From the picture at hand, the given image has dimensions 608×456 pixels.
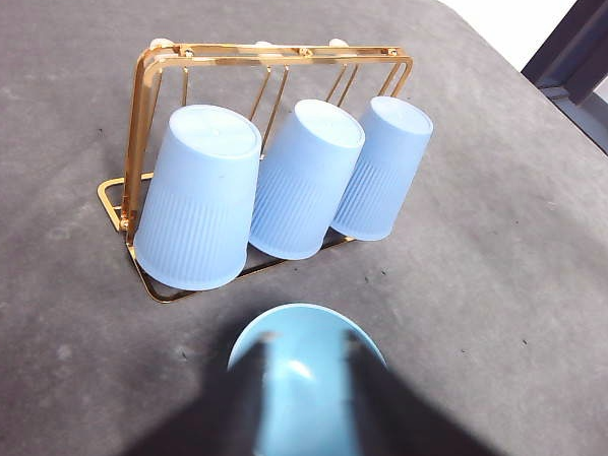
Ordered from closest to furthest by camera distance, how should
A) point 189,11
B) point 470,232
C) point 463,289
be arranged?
point 463,289 → point 470,232 → point 189,11

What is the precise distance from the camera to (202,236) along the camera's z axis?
0.956 feet

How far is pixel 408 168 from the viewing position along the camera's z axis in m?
0.364

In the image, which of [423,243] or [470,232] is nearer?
[423,243]

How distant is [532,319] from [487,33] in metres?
1.141

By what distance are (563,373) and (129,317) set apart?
0.428m

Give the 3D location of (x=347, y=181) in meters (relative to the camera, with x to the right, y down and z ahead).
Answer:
(0.032, -0.034, 0.338)

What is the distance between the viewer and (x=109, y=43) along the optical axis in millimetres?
525

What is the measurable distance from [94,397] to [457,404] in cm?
29.4

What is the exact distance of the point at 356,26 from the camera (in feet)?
2.575

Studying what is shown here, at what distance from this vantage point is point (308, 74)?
2.098 feet

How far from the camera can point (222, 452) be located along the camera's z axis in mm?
78

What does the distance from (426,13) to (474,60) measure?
0.485 ft

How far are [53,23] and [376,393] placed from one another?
0.570 m

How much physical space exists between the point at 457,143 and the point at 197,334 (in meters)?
0.489

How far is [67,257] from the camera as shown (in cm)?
35.5

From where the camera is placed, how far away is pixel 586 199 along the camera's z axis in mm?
718

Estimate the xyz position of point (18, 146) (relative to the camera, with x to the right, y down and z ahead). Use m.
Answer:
(-0.243, -0.069, 0.399)

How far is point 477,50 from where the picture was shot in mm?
925

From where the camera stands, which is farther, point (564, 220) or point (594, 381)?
point (564, 220)

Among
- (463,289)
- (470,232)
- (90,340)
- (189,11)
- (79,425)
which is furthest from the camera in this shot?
(189,11)

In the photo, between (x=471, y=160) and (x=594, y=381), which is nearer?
(x=594, y=381)

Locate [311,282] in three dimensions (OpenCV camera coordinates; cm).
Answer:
(0.7, 5.1, 42.6)
